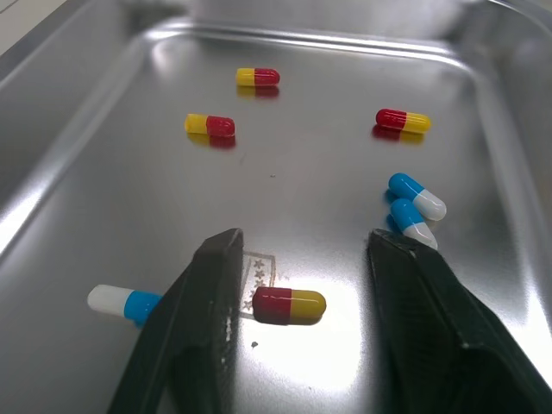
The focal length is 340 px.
How far apart are the surface at (89, 80) and the tray at (104, 129) in real space, point to point? 3.0 cm.
How far apart are the red-yellow capsule at (289, 304) and the surface at (105, 22) in real space, point to point? 15.9 cm.
How far apart are the surface at (435, 193) and the surface at (314, 61) in real space, point to point? 9.1 cm.
